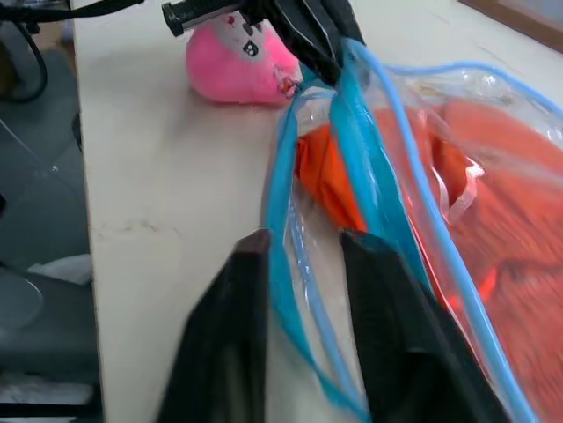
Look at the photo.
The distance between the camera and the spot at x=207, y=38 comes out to 229 mm.
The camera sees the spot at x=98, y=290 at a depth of 180 mm.
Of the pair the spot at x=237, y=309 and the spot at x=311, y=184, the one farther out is the spot at x=311, y=184.
